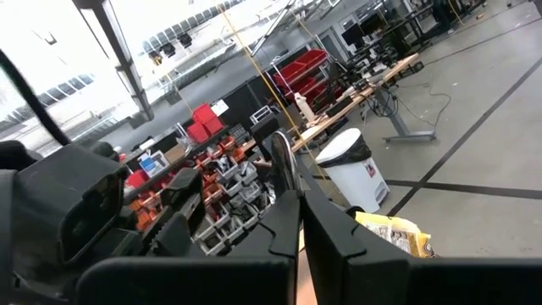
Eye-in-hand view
What's the bin located at 345,160's width? (in m)

0.35

Looking at this picture, how long is the bin located at 345,160? (in m)

0.62

How far is the food packet located at 398,230 located from the bin located at 345,160? (in m)

1.71

